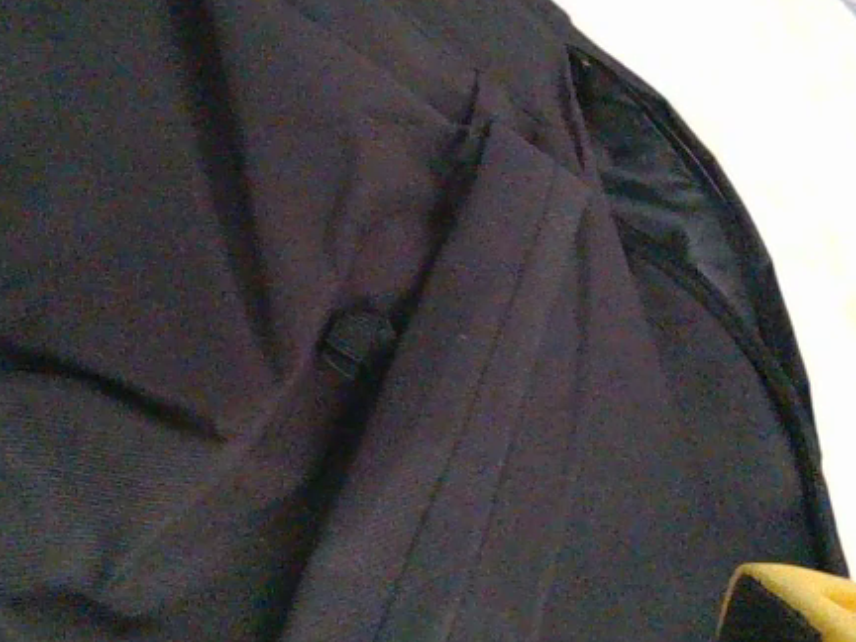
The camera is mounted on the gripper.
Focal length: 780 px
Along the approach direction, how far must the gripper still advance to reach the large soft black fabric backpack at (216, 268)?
The large soft black fabric backpack at (216, 268): 10.1cm.

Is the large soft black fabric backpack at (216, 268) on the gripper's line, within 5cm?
yes

